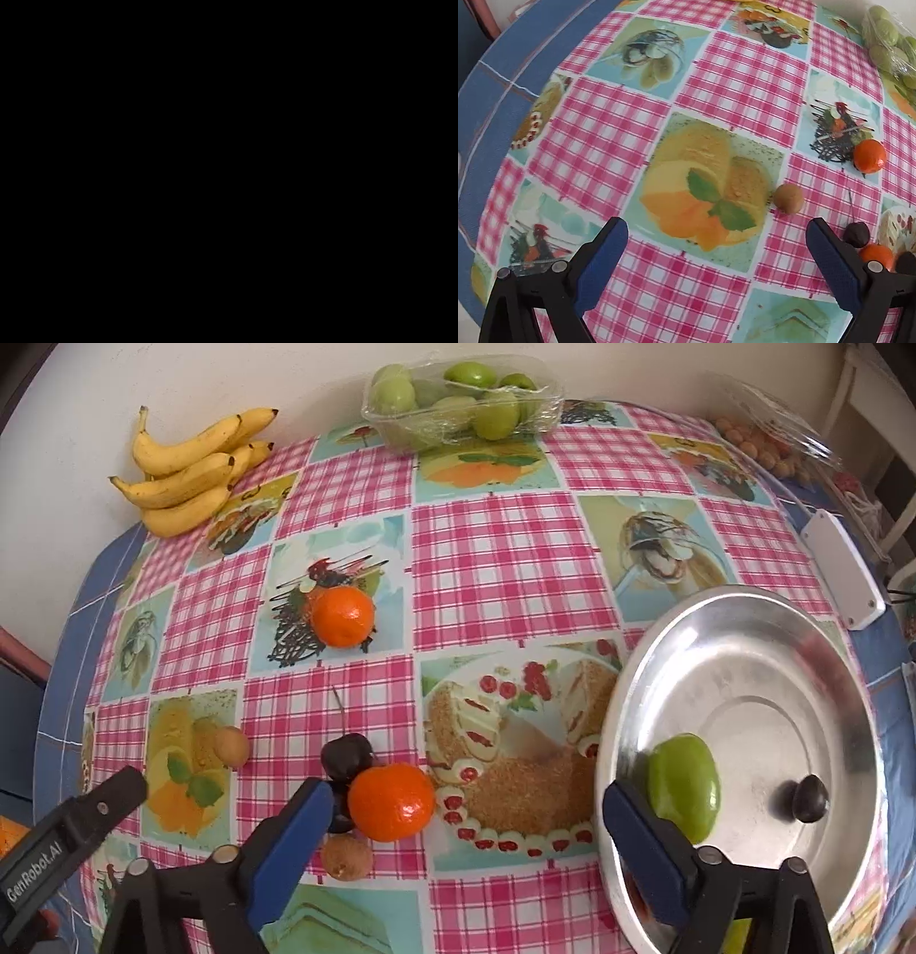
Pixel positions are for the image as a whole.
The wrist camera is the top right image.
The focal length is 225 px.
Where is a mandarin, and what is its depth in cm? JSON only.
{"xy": [869, 155], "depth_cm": 18.5}
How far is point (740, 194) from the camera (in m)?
0.191
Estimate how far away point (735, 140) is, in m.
0.207
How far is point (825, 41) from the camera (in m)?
0.278
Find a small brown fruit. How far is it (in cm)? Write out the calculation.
Position in the image: (788, 198)
Edge pixels: (778, 210), (799, 186)
Apparent size = √((799 − 778)² + (210 − 186)²) = 32 px
Real size ≈ 2.6 cm
Depth = focal length × real size ÷ apparent size = 225 × 2.6 ÷ 32 = 18.3 cm
